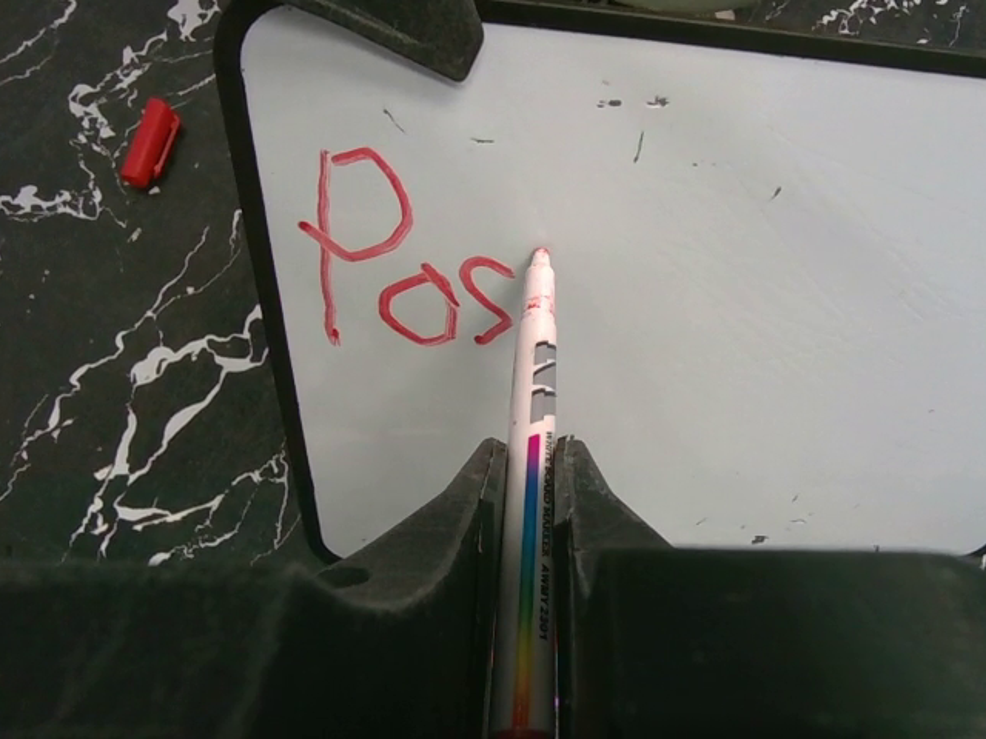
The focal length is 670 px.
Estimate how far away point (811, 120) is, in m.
0.169
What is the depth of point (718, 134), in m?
0.170
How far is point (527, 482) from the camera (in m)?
0.129
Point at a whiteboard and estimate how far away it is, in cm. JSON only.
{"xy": [885, 254], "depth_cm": 19.6}
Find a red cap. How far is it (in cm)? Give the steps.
Location: (159, 127)
Opposite edges: (136, 187), (167, 103)
Size in the image = sqrt((167 - 136)**2 + (187 - 103)**2) = 90 px
Actual size ~ 4.4 cm
Depth = focal length * actual size / size in the image = 670 * 4.4 / 90 = 32.8 cm
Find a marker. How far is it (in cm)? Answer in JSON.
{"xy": [523, 712], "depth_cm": 10.0}
